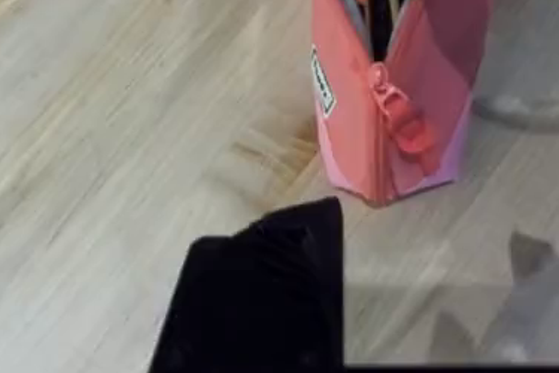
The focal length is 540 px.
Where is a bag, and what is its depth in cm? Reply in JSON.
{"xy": [392, 103], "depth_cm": 24.1}
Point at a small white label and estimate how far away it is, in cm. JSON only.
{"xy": [322, 87], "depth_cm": 29.5}
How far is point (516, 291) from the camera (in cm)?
30.3
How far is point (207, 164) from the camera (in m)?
0.33
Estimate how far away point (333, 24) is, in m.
0.26
